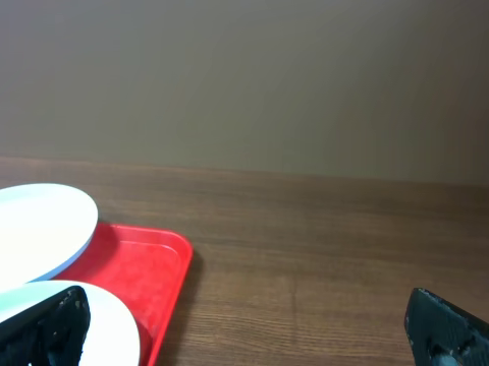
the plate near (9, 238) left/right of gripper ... left
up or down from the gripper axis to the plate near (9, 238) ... down
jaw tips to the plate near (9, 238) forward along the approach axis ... 25.0 cm
